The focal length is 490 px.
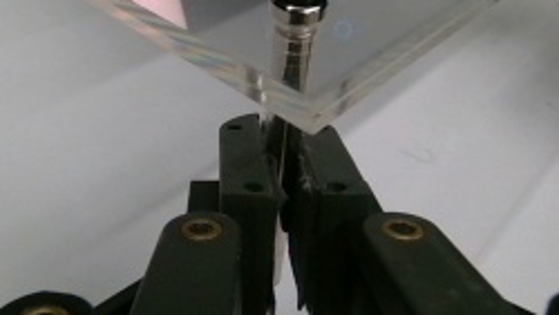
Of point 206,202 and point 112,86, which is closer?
point 206,202

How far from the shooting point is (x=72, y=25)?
19.2 centimetres

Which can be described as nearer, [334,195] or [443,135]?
[334,195]

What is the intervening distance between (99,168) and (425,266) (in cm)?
12.5

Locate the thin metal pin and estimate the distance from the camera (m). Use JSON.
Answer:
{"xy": [287, 56], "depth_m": 0.087}

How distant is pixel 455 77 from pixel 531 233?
0.09m

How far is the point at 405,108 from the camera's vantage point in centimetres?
22.7

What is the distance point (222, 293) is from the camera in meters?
0.06

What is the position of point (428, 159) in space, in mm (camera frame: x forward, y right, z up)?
(213, 63, -1)

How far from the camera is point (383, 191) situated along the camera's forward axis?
0.640 ft

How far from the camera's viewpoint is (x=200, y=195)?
0.298ft

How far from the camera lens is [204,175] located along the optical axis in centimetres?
17.3

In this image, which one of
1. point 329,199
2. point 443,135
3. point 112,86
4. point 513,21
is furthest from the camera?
point 513,21

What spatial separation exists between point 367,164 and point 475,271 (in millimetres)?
134

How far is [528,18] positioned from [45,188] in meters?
0.29

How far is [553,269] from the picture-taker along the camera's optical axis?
7.93 inches

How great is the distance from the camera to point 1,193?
0.478 ft

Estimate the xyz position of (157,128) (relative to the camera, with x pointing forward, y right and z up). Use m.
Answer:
(0.178, -0.045, 0.011)
